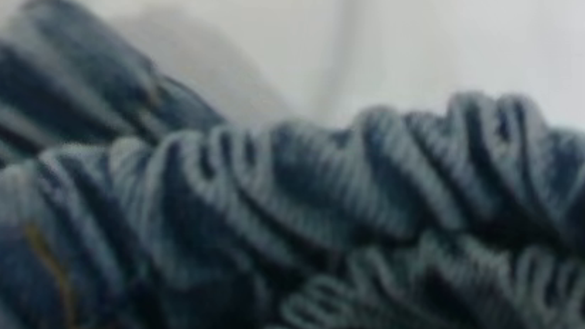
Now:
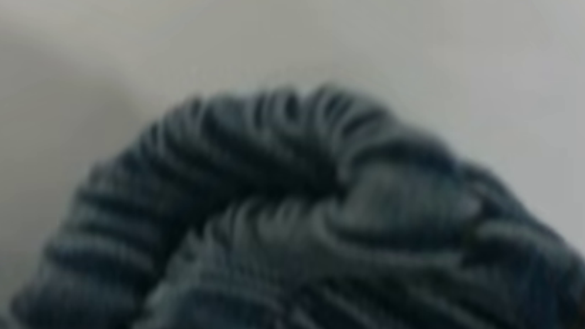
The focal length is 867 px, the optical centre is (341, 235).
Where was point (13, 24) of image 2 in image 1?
out of view
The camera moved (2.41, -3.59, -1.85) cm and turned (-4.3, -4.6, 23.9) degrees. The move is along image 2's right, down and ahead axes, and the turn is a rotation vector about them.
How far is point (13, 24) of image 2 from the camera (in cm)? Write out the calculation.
Same point in image 1: out of view, so can't triangulate
Depth ≈ 14.0 cm
